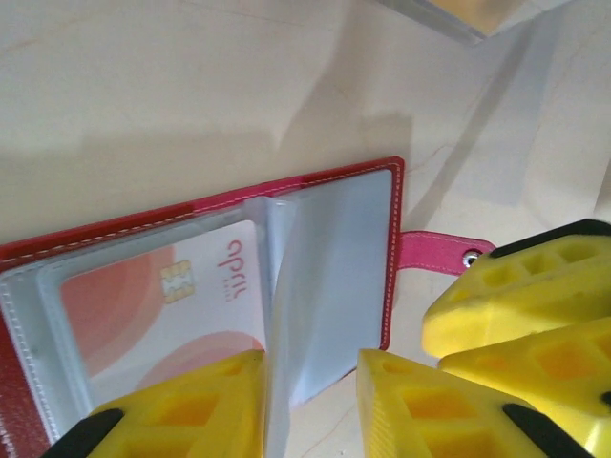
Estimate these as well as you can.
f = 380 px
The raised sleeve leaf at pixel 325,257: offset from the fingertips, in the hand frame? right by 0.2 inches, up by 0.0 inches, forward by 2.2 inches
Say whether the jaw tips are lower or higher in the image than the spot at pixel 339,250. lower
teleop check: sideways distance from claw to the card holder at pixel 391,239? right by 1.5 inches
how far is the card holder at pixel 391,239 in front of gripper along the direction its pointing ~3.3 inches
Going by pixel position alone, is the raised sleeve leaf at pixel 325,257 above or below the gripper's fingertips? above
